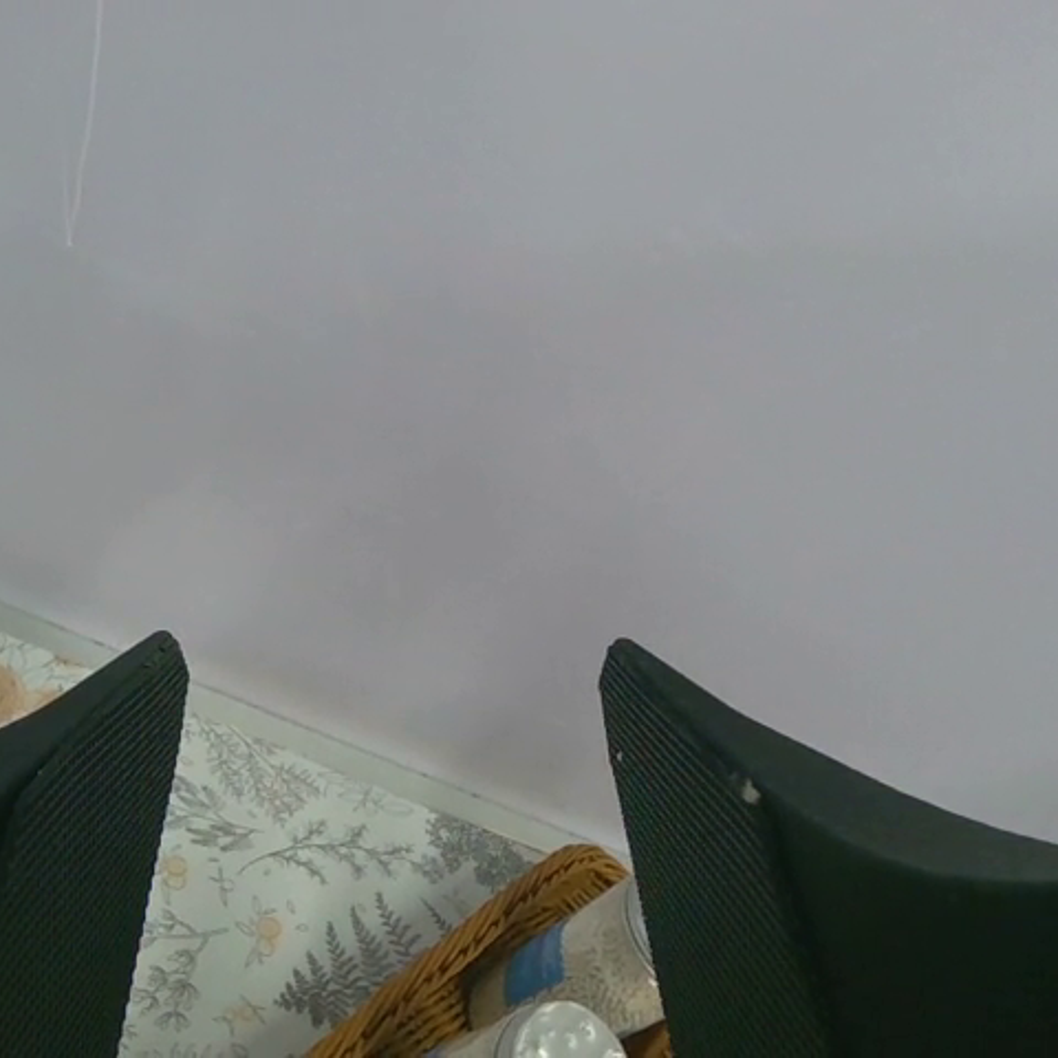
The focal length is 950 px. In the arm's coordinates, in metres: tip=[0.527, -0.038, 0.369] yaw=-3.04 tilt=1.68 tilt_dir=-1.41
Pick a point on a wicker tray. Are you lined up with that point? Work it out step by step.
Wicker tray: at (408, 1019)
Going straight down, the gripper lands: below the image
Error right in the image ≈ 0.175 m
Error up in the image ≈ 0.075 m
Image right, in the arm's axes = (cos(yaw), sin(yaw)) = (cos(-3.04), sin(-3.04)) = (-0.995, -0.101)
Image up, in the arm's axes = (-sin(yaw), cos(yaw)) = (0.101, -0.995)
Move = error right × image right + error up × image up = 0.175 × (-0.995, -0.101) + 0.075 × (0.101, -0.995) = (-0.167, -0.092) m
New position = tip + move = (0.527, -0.038) + (-0.167, -0.092) = (0.360, -0.130) m
Distance to move = √((-0.167)² + (-0.092)²) = 0.191 m
Lined up (within 0.02 m)? 0.191 ≥ 0.02, so no
